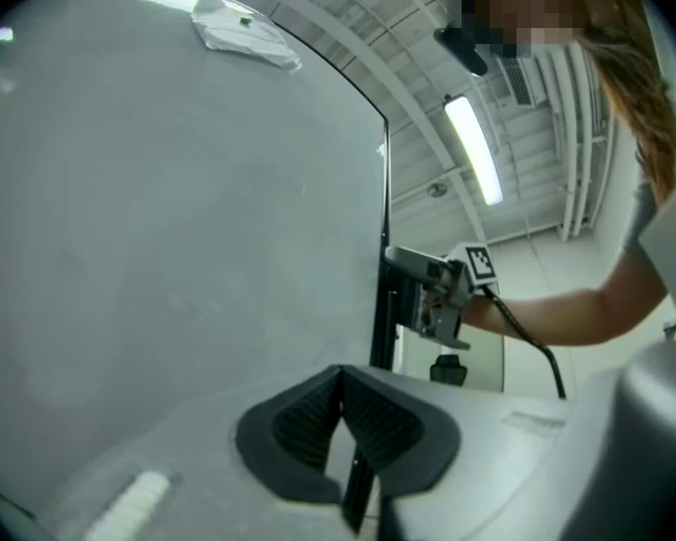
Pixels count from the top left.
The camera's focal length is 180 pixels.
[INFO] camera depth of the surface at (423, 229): 251.6 cm
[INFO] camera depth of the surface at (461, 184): 153.7 cm
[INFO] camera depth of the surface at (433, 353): 234.7 cm
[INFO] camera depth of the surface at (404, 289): 26.1 cm
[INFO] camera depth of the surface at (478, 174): 127.5 cm
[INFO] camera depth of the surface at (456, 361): 188.7 cm
